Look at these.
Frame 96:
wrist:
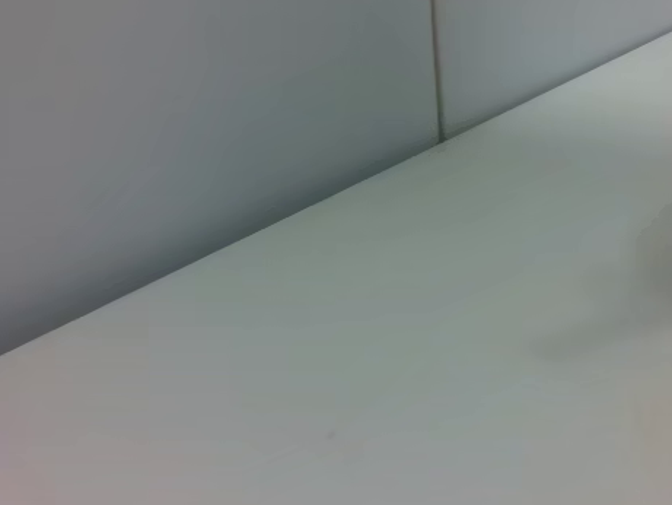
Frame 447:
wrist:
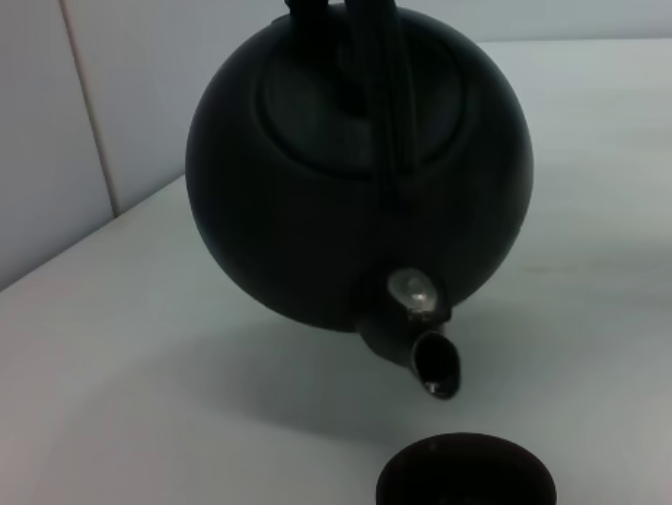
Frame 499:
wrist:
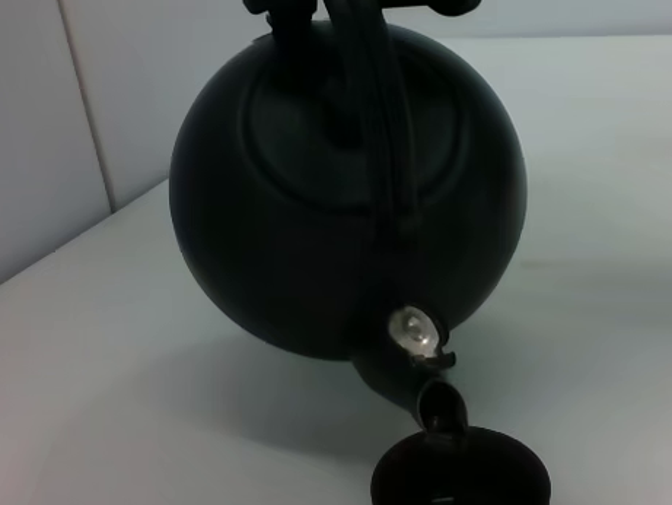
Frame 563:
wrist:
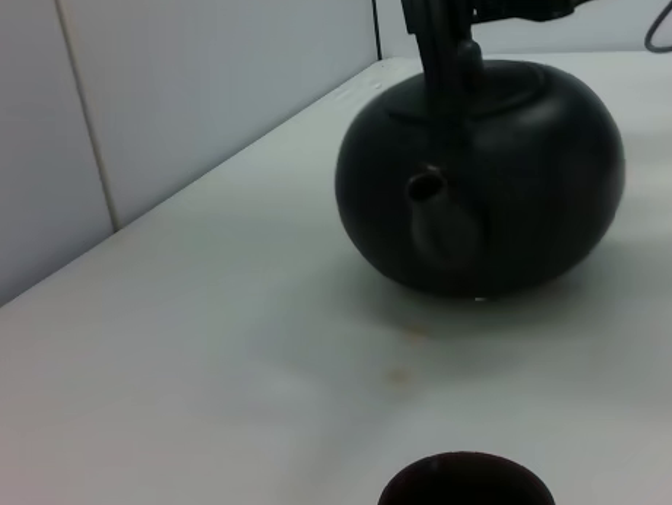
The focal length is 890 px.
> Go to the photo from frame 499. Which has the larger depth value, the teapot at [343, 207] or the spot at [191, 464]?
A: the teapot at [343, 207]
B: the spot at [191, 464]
B
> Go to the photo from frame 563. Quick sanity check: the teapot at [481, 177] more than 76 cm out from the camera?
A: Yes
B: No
B
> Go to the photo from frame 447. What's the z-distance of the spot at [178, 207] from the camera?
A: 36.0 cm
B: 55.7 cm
B
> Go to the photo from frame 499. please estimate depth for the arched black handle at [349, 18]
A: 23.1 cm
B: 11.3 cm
A
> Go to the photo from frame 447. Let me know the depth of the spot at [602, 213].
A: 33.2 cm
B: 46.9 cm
B
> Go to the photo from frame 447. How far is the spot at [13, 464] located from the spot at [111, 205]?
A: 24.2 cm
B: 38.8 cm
A
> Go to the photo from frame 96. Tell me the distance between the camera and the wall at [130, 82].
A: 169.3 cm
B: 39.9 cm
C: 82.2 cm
B
